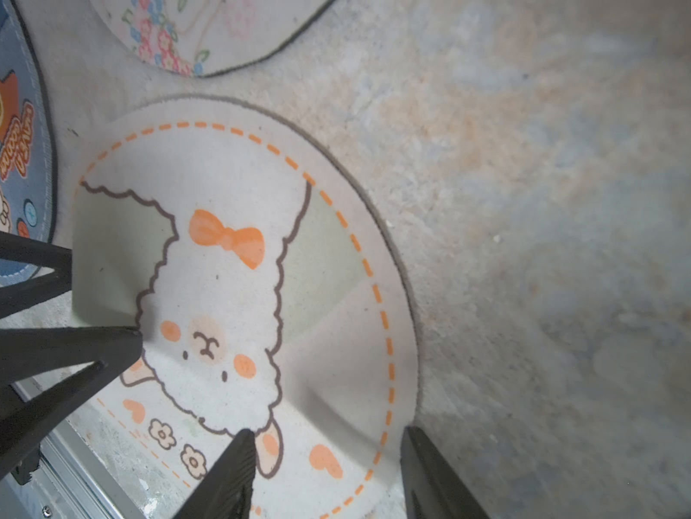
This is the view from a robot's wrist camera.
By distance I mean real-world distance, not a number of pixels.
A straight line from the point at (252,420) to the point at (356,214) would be 9.4 cm long.
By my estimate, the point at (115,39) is 12.0 cm from the camera.
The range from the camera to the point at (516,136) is 7.4 cm.
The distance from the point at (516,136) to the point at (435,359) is 6.0 cm.
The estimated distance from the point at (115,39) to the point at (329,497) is 19.7 cm.
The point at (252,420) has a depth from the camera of 12.1 cm.
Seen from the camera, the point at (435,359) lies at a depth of 9.0 cm.
